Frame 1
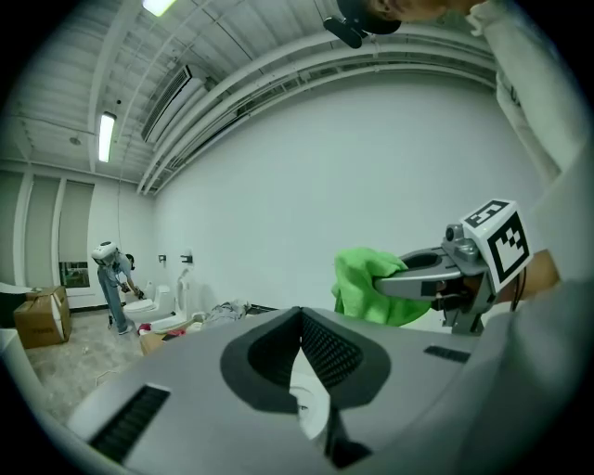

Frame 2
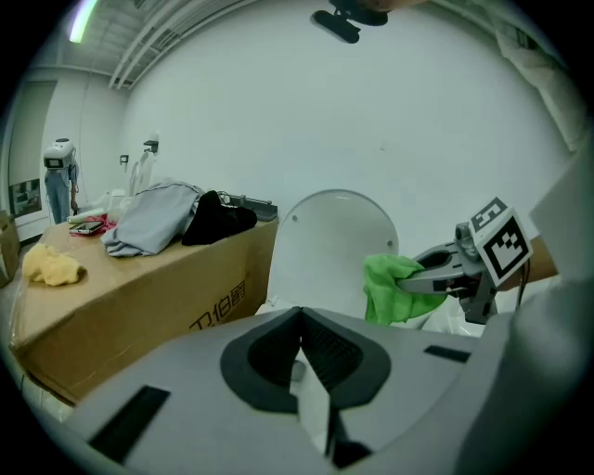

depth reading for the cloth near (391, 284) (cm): 18.8
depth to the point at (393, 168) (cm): 46.2
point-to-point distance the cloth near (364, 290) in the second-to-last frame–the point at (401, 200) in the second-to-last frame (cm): 76.7
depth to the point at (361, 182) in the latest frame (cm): 51.2
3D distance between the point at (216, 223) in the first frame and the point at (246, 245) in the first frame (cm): 47.8
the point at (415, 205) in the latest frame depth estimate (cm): 47.4
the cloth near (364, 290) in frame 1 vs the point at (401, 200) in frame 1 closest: cloth near (364, 290) in frame 1
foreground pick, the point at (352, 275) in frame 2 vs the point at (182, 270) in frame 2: point at (182, 270) in frame 2
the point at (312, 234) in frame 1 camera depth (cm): 87.9
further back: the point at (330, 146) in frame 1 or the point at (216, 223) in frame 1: point at (216, 223) in frame 1
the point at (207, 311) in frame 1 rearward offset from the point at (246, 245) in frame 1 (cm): 21.7
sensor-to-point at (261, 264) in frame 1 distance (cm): 103.3
